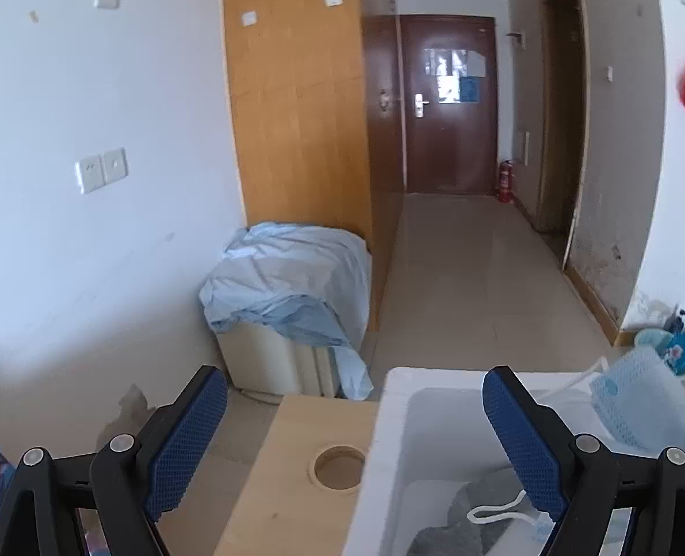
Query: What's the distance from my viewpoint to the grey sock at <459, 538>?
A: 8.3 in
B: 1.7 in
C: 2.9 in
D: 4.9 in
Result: A
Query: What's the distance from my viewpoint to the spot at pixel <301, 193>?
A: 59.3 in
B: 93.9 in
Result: A
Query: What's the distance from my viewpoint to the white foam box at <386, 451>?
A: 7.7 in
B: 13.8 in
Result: A
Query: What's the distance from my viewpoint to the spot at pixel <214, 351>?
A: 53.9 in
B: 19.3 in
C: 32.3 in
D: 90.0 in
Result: A
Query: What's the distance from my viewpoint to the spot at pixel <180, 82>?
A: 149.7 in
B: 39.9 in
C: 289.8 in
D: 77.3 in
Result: B
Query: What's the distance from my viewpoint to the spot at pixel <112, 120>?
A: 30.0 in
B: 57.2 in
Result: A
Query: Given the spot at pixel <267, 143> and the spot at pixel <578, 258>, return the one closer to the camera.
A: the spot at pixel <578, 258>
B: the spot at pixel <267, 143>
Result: B
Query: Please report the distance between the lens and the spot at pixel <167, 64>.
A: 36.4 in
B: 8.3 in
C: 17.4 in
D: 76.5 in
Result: A
